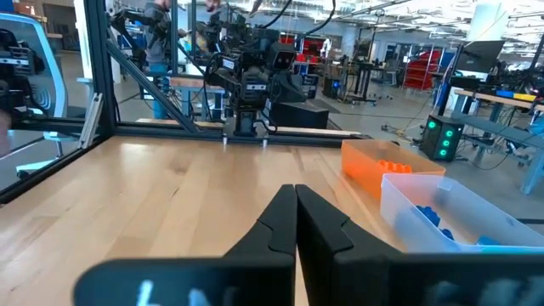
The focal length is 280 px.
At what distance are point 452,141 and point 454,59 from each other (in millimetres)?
1300

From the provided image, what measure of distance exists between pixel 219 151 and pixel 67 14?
14.633 feet

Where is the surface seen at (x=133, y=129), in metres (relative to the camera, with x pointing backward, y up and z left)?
(-0.743, 0.062, 0.375)

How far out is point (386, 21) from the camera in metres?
4.426

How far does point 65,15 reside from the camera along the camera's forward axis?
12.214ft

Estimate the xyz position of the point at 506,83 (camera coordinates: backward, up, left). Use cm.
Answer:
(-311.9, 78.6, -268.9)

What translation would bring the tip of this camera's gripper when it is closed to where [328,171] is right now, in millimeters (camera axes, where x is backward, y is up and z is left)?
(-513, -24, -118)

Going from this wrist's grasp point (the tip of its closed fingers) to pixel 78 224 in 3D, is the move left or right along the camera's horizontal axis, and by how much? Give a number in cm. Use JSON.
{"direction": "left", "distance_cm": 27.5}

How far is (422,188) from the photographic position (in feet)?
1.578

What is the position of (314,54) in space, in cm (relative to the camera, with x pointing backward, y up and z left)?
(-471.6, 167.2, -74.6)

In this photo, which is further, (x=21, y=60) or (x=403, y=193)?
(x=21, y=60)

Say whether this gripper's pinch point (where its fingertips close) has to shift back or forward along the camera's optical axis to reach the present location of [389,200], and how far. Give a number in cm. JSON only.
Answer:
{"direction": "forward", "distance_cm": 33.0}

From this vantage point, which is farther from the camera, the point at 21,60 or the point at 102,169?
the point at 21,60

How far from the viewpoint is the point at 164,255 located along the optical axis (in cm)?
33.5

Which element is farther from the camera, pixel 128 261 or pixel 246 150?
pixel 246 150

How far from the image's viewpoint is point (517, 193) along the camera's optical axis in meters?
2.549

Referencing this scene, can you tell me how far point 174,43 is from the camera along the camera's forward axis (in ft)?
7.043

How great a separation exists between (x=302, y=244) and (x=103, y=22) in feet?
2.519

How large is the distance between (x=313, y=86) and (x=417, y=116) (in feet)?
13.652

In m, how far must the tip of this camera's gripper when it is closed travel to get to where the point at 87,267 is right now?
0.314

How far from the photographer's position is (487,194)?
246.2 centimetres

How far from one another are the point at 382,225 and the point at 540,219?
259.6cm

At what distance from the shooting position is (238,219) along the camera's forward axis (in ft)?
1.375

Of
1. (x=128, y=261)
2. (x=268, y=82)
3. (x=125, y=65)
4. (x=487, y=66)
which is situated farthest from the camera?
(x=487, y=66)

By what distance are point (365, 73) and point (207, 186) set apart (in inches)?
182.89

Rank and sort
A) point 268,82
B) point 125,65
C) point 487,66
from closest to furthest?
point 268,82, point 125,65, point 487,66

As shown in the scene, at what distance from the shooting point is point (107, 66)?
2.234 feet
